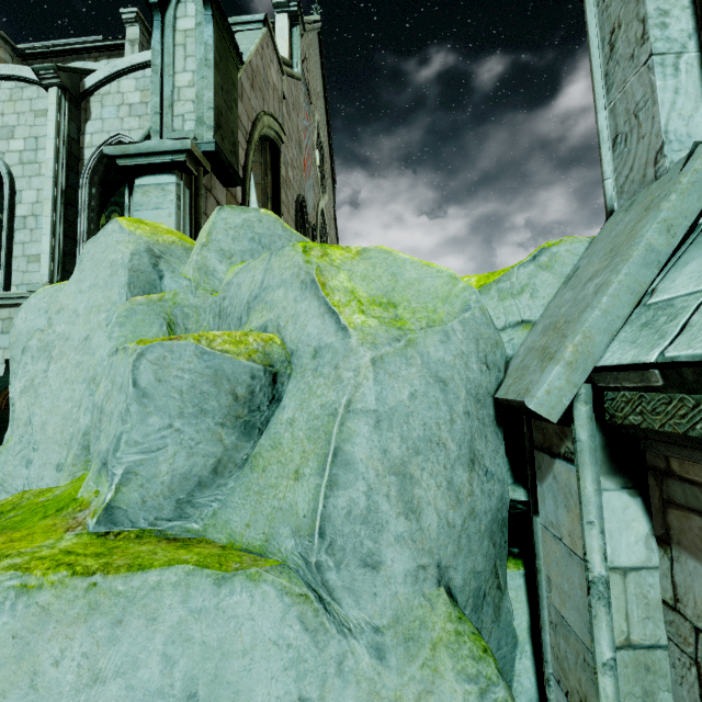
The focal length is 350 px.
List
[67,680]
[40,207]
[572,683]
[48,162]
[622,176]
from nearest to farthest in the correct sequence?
1. [67,680]
2. [572,683]
3. [622,176]
4. [48,162]
5. [40,207]

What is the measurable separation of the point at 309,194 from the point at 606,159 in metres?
13.7

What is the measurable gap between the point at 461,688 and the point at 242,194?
7.12 metres

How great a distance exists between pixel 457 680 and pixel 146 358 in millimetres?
2451

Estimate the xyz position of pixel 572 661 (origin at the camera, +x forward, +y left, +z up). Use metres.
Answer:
(2.15, -1.36, -1.91)

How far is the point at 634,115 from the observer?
2.47 m

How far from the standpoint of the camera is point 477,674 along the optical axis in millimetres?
1845

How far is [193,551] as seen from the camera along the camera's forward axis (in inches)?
72.9

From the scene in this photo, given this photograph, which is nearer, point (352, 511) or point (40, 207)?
point (352, 511)

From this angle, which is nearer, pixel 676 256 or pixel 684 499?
pixel 684 499

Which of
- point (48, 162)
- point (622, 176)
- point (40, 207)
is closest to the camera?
point (622, 176)

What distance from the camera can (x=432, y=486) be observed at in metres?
2.12

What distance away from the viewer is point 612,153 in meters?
2.71

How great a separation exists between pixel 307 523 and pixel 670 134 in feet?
10.6

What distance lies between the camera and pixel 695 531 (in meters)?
1.63

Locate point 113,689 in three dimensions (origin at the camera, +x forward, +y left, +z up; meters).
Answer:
(1.48, 1.00, -1.42)

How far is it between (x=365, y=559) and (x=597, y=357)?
1.66 meters

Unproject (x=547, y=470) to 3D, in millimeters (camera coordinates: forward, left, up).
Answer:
(2363, -1326, -801)

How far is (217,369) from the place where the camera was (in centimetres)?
215

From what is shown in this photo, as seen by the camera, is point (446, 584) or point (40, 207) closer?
point (446, 584)

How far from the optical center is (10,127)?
35.1 ft

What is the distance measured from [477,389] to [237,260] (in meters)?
3.05

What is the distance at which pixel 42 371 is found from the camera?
12.4ft
